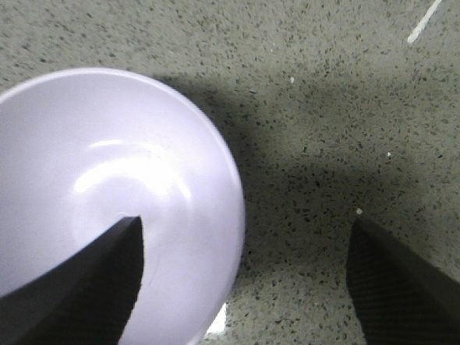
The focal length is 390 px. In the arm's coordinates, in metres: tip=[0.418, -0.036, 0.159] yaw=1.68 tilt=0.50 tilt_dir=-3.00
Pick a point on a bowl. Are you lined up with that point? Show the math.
Bowl: pixel (103, 146)
Spot straight below the gripper: (248, 234)
Gap right in the image ≈ -0.080 m
Gap up in the image ≈ 0.041 m
Image right, in the arm's axes = (cos(yaw), sin(yaw)) = (cos(1.68), sin(1.68)) = (-0.109, 0.994)
Image up, in the arm's axes = (-sin(yaw), cos(yaw)) = (-0.994, -0.109)
Move = gap right · image right + gap up · image up = -0.080 · (-0.109, 0.994) + 0.041 · (-0.994, -0.109) = (-0.032, -0.084) m
New position = tip + move = (0.418, -0.036) + (-0.032, -0.084) = (0.386, -0.120) m
Length of the move = √((-0.032)² + (-0.084)²) = 0.090 m
Lined up (within 0.02 m)? 0.090 ≥ 0.02, so no
